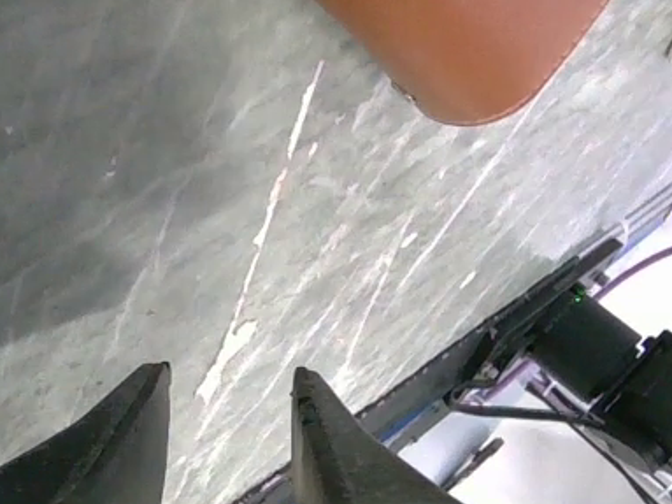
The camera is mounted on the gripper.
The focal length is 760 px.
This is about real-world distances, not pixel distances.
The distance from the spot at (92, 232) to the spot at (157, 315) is 4.1 cm.
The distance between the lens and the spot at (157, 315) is 17.0 cm.
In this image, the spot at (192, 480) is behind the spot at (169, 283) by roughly 9.7 cm.
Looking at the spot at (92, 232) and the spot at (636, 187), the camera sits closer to the spot at (92, 232).
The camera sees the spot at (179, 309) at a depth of 17.6 cm.
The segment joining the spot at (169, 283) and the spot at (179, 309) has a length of 1.3 cm.
